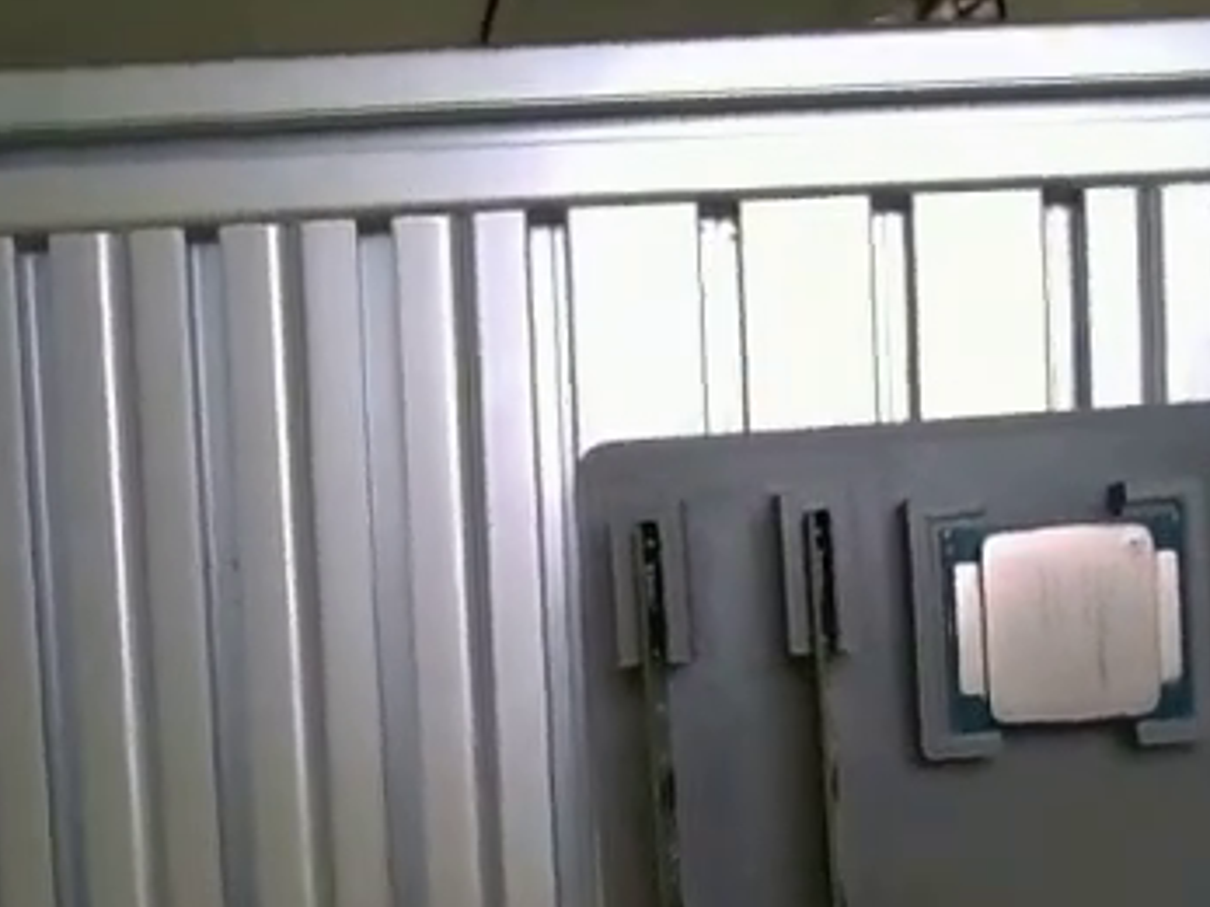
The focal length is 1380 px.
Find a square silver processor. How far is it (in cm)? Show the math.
Location: (1072, 591)
Endpoints: (1073, 528), (1081, 720)
Apparent size = √((1081 - 1073)² + (720 - 528)²) = 192 px
Actual size ≈ 4.2 cm
Depth = focal length × actual size / apparent size = 1380 × 4.2 / 192 = 30.2 cm
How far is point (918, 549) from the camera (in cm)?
29.9
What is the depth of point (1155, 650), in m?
0.297
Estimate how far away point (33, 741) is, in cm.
32.2
